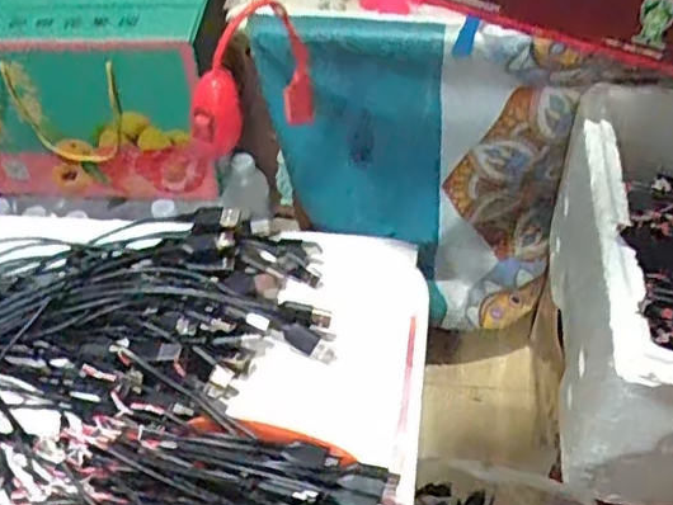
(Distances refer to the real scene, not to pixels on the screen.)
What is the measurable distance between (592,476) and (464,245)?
0.333 metres

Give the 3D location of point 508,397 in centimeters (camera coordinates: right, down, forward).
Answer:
(23.6, 20.0, 103.9)

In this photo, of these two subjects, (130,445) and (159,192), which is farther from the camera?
(159,192)

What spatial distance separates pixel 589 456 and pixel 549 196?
0.322 meters

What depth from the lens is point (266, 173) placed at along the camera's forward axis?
1.053 metres

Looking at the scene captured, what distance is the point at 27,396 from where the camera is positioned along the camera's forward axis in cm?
46.3

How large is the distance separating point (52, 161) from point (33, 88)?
0.367 feet

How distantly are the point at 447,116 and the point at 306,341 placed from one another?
377 millimetres

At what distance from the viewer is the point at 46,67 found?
0.826m

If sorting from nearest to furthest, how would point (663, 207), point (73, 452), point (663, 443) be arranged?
point (73, 452)
point (663, 443)
point (663, 207)

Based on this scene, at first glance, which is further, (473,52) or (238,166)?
(238,166)

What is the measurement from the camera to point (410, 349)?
0.484m

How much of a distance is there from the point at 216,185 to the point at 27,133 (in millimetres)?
239

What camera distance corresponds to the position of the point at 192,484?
37.7 centimetres

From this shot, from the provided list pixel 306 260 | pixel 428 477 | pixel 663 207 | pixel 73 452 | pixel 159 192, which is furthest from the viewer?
pixel 159 192

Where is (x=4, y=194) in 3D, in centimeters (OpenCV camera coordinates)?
(-43.5, -7.6, 96.7)

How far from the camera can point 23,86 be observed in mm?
850

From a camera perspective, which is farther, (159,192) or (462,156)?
(159,192)

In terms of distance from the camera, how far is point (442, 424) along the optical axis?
40.02 inches

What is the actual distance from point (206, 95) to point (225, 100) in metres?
0.012

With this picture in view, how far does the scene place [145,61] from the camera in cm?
79.7

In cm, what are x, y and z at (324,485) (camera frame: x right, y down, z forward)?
(-0.6, 11.7, 37.4)

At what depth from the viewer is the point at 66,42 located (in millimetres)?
795
